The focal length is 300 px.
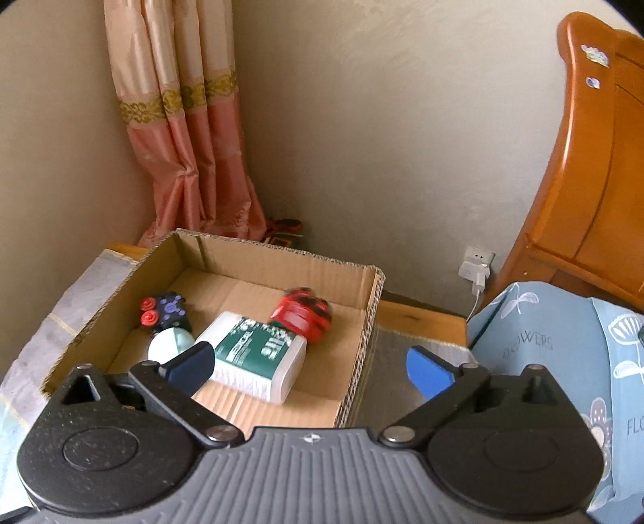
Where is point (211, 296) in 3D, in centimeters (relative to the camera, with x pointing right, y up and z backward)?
(-11.9, -2.4, -34.2)

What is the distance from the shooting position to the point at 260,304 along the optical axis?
33.6 centimetres

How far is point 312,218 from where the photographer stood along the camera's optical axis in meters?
0.916

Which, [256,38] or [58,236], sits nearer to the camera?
[58,236]

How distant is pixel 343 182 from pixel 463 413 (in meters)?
0.786

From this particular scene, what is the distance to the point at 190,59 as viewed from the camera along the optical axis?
1.404ft

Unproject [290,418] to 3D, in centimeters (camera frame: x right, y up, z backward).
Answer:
(-1.8, -12.2, -23.7)

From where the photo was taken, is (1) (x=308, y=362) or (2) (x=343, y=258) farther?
(2) (x=343, y=258)

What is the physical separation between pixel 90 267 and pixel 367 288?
42.4 cm

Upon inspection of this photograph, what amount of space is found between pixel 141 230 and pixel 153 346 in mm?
559

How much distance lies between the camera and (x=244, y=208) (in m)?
0.733

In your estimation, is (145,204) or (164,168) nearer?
(164,168)

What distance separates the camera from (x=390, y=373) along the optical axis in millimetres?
288

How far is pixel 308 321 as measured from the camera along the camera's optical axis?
11.20 inches

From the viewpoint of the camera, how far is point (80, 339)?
0.221 metres

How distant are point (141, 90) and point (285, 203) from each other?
0.574m

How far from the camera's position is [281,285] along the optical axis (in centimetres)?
34.3
